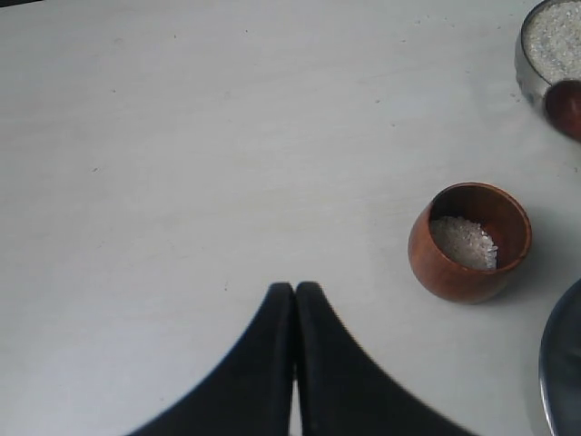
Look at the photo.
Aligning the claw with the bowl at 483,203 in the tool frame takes 14.0 centimetres right and 4.8 centimetres down.
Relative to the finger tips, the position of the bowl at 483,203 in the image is higher.
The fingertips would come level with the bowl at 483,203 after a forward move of 20.5 centimetres.
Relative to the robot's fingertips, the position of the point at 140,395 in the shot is lower.
